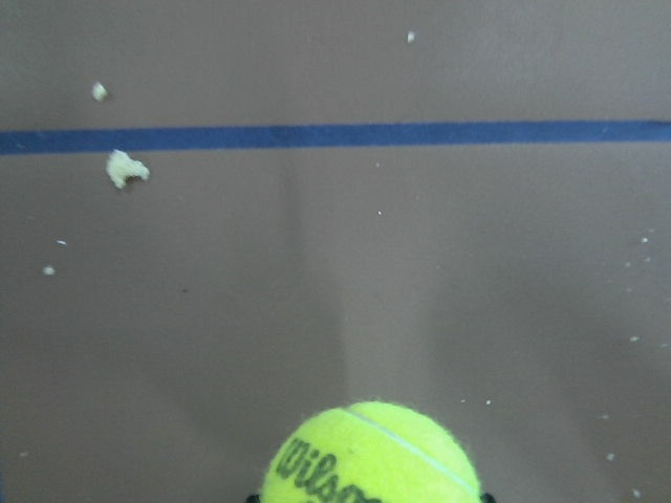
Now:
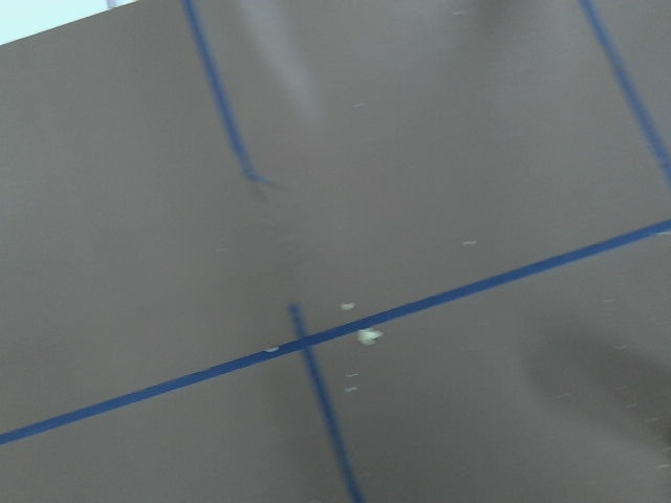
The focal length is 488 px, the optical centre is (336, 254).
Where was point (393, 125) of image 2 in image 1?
out of view
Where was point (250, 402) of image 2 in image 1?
out of view
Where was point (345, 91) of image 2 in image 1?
out of view
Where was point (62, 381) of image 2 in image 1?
out of view
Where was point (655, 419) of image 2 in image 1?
out of view
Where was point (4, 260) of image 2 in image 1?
out of view
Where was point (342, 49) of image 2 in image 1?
out of view
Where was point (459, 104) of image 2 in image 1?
out of view
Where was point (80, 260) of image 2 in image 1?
out of view
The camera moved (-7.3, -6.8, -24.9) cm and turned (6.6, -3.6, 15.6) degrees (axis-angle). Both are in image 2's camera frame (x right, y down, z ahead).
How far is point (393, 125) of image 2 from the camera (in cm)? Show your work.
Match in image 1: out of view, so can't triangulate
Depth: about 49.4 cm
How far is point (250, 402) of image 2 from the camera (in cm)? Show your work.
Match in image 1: out of view, so can't triangulate
Depth: about 46.1 cm
